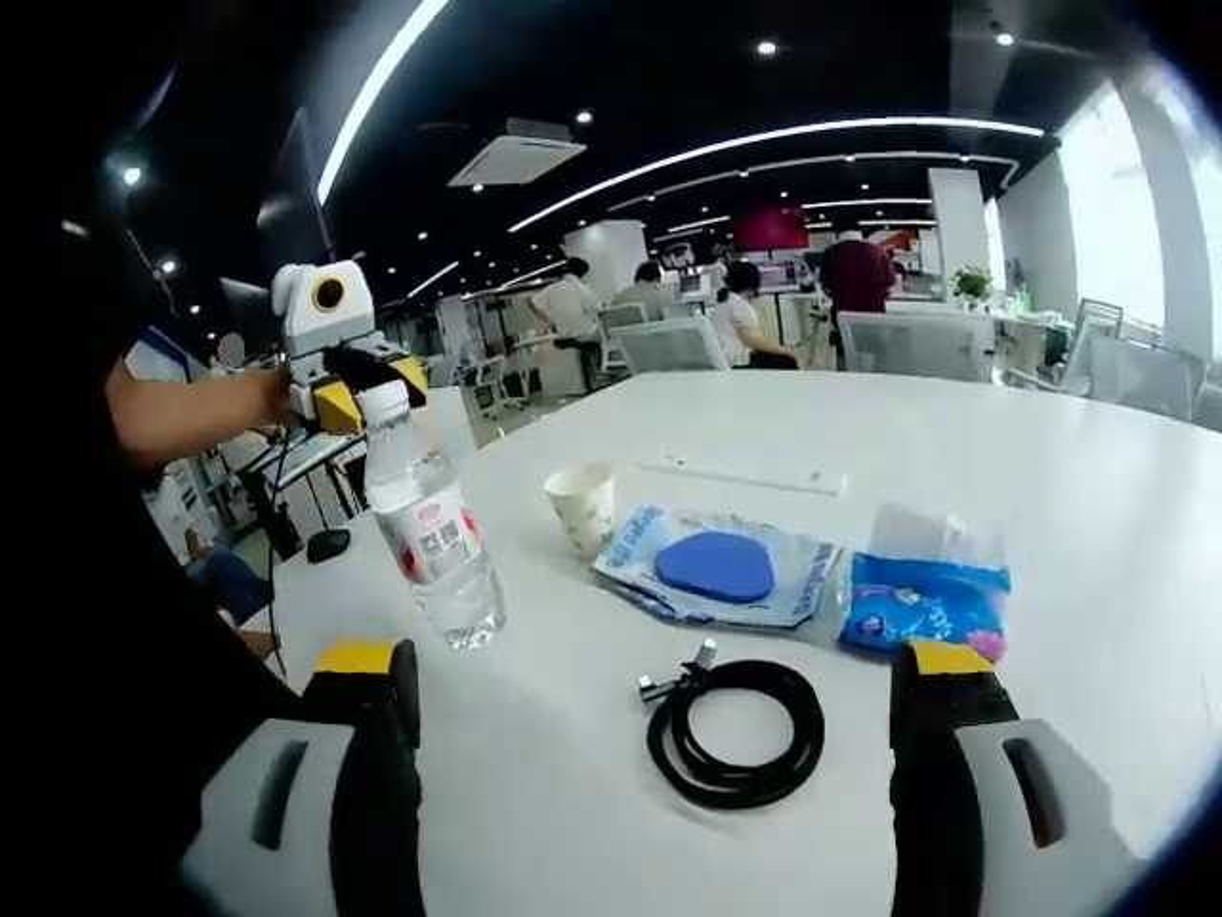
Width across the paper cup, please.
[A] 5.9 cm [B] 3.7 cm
A
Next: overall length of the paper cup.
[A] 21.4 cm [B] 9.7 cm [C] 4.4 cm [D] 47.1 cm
B
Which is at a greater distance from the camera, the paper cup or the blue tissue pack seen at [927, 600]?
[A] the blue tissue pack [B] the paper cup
B
